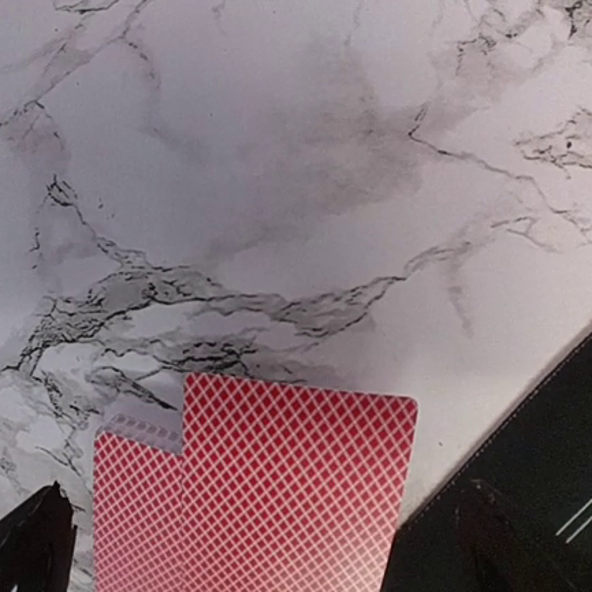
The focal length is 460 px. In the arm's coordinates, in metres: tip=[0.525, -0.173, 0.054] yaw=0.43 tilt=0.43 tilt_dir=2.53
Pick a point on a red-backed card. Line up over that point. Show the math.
Red-backed card: at (297, 469)
Spot straight below the gripper: (285, 466)
Error right in the picture ≈ 0.003 m
Error up in the picture ≈ -0.001 m
Picture right, in the arm's axes = (cos(yaw), sin(yaw)) = (cos(0.43), sin(0.43)) = (0.909, 0.417)
Picture up, in the arm's axes = (-sin(yaw), cos(yaw)) = (-0.417, 0.909)
Move = error right · picture right + error up · picture up = 0.003 · (0.909, 0.417) + (-0.001) · (-0.417, 0.909) = (0.003, 0.000) m
Target = tip + move = (0.525, -0.173) + (0.003, 0.000) = (0.528, -0.173) m
Length of the move = √(0.003² + 0.000²) = 0.003 m
Already lined up (within 0.02 m)? 0.003 < 0.02, so yes
